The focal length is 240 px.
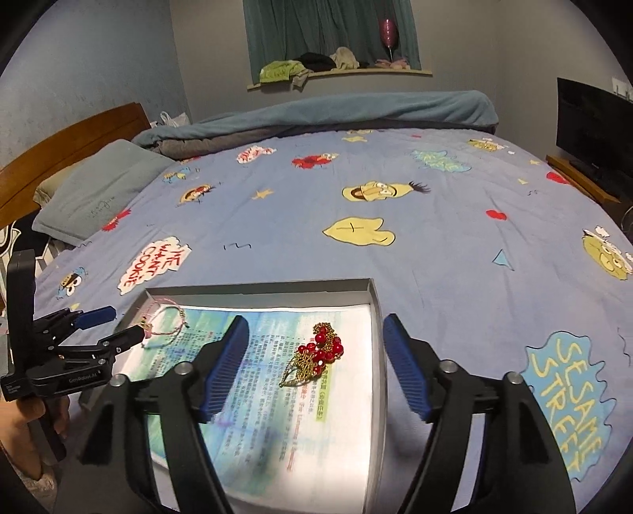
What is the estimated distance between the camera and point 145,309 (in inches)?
10.44

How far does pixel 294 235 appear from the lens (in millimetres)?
352

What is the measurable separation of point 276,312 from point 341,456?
6.05 inches

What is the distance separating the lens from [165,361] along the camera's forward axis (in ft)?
0.700

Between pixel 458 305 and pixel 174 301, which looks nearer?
pixel 458 305

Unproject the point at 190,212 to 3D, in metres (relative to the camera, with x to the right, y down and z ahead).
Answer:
(-0.288, -0.108, 0.511)

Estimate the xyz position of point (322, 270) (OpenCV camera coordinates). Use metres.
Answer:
(0.009, 0.013, 0.284)

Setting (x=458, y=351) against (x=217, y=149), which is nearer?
(x=458, y=351)

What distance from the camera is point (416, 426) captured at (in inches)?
5.14

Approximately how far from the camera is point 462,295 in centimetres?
21.1

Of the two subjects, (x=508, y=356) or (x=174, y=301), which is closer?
(x=508, y=356)

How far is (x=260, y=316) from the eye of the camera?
0.797 feet

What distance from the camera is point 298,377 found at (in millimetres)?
183

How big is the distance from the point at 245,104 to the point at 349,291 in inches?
88.53

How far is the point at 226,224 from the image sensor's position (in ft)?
1.396

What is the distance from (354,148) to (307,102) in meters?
0.448

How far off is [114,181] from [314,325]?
103.6 centimetres

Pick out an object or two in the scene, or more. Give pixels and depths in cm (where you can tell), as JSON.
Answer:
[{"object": "pink cord bracelet", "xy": [182, 317]}, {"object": "grey pillow", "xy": [99, 189]}, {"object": "dark screen", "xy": [593, 127]}, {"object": "blue cartoon-print bedsheet", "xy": [395, 189], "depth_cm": 41.7}, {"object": "shallow grey box", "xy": [257, 290], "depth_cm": 23.9}]
